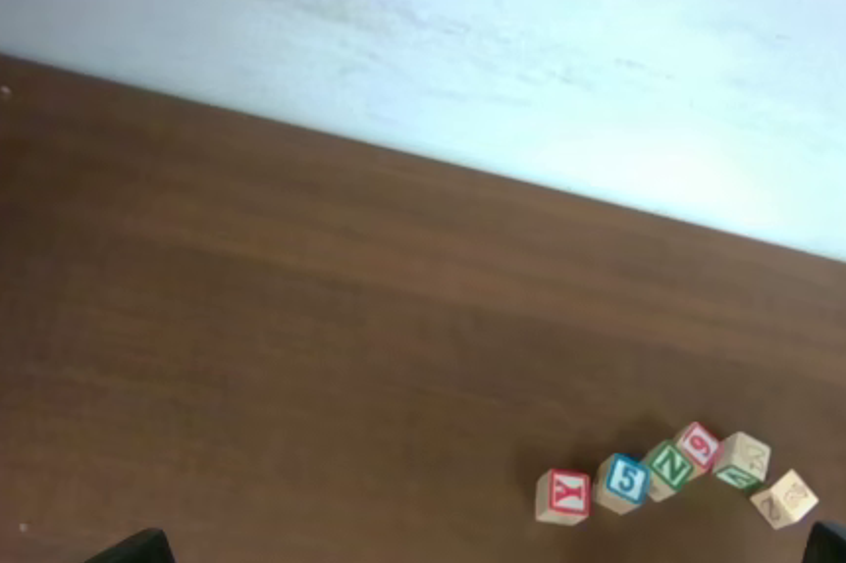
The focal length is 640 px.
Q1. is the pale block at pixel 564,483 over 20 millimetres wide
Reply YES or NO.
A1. YES

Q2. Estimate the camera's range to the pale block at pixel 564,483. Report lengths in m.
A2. 0.447 metres

